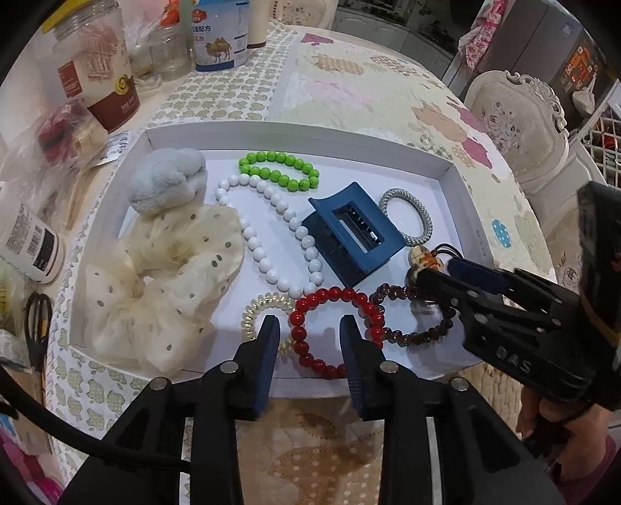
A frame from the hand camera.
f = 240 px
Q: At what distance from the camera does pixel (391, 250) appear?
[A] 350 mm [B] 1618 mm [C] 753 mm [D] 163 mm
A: D
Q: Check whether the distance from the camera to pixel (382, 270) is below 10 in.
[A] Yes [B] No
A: A
